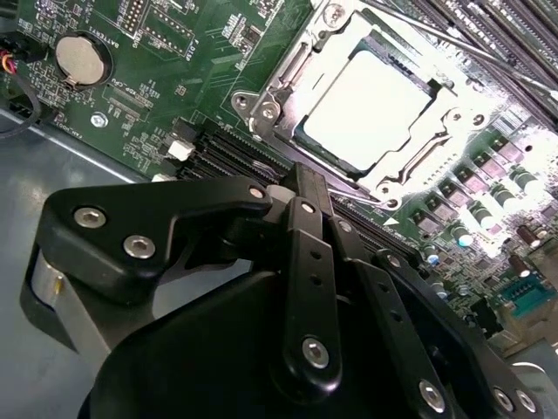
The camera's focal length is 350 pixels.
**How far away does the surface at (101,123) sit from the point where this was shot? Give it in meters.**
Around 0.166 meters.

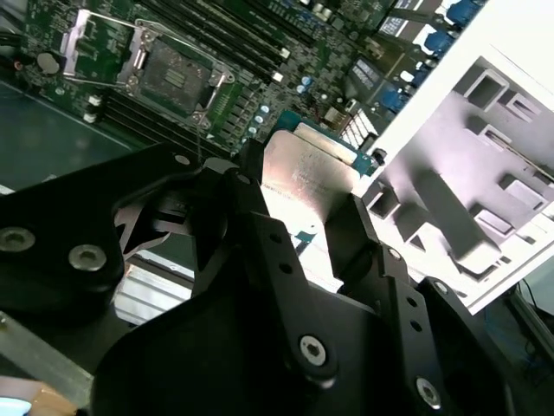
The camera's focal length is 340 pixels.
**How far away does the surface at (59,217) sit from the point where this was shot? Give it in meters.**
Around 0.072 meters.

